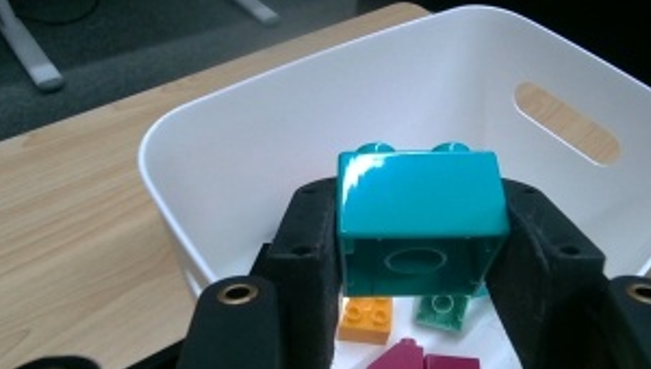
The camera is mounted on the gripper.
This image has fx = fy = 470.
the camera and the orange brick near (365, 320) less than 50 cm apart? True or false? True
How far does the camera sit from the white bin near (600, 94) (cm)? 27.9 cm
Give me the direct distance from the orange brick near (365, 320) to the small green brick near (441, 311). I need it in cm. 5.1 cm
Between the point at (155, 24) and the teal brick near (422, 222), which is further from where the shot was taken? The point at (155, 24)
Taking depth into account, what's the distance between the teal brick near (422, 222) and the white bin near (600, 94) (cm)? 25.3 cm
